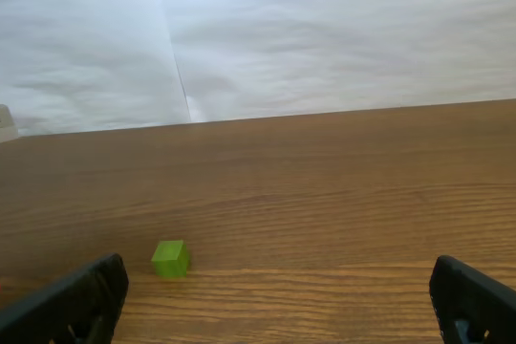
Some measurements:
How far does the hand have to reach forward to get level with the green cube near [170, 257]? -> 0.135 meters
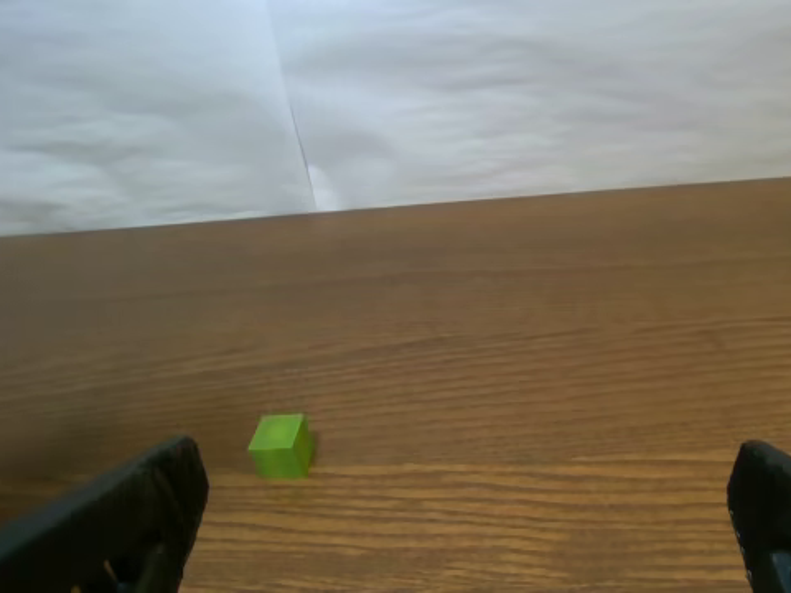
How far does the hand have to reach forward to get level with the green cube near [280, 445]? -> 0.134 meters
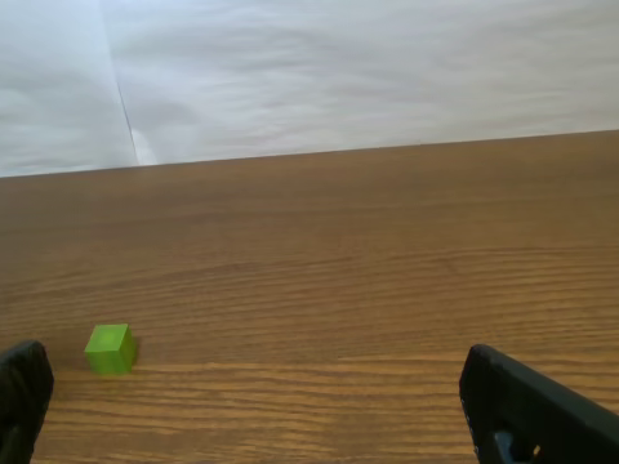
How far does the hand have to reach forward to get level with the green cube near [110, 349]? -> 0.132 meters
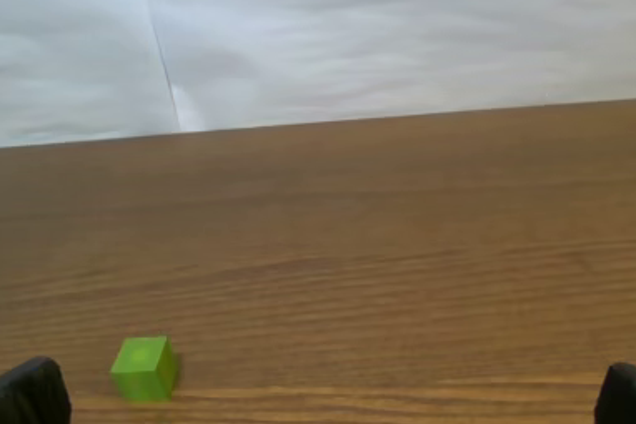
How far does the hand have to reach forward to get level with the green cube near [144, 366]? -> 0.135 meters
